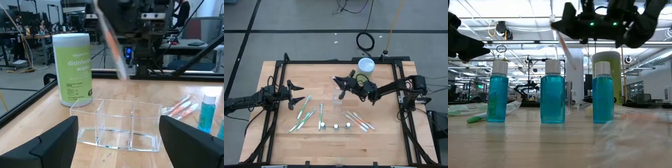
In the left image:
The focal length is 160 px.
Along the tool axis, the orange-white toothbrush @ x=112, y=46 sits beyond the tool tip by 7.1in.
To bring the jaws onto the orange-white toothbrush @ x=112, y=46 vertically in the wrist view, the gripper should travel 1.4in up.
